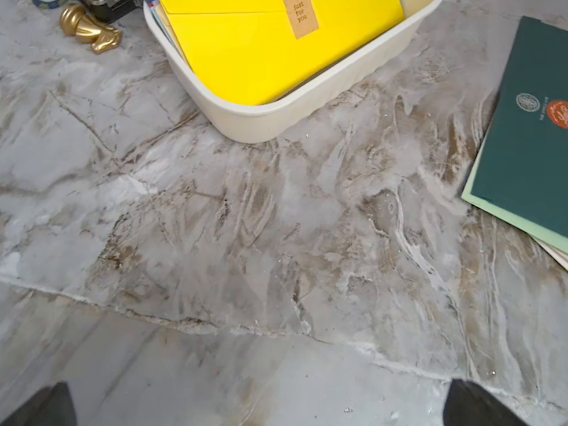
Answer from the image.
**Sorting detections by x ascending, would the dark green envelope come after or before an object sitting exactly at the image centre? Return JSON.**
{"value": "after"}

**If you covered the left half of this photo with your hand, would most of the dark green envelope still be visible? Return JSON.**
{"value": "yes"}

